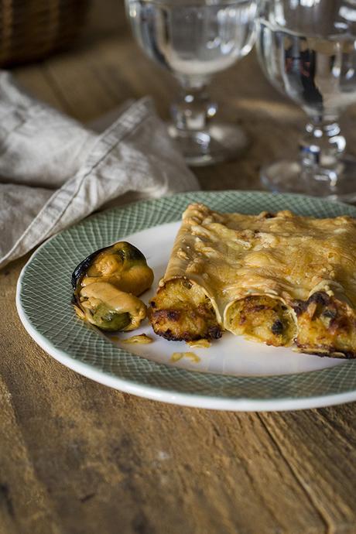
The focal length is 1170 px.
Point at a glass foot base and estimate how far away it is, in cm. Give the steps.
Position in the image: (210, 143)
Endpoints: (178, 145), (248, 142)
Size in pixels = √((248 - 178)² + (145 - 142)²) = 70 px
True size ≈ 5.3 cm
Distance from the camera = focal length · true size / size in pixels = 1170 · 5.3 / 70 = 88.6 cm
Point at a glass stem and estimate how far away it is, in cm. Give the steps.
Position in the image: (322, 150)
Endpoints: (321, 117), (323, 180)
Size in pixels = √((323 - 321)² + (180 - 117)²) = 63 px
True size ≈ 4.6 cm
Distance from the camera = focal length · true size / size in pixels = 1170 · 4.6 / 63 = 85.4 cm
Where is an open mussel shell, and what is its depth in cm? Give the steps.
Position in the image: (112, 287)
Endpoints: (101, 329), (124, 241)
Size in pixels = √((124 - 101)² + (329 - 241)²) = 91 px
True size ≈ 5.1 cm
Distance from the camera = focal length · true size / size in pixels = 1170 · 5.1 / 91 = 65.6 cm
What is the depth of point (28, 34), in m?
1.015
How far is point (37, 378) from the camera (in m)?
0.641
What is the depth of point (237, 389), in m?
0.606
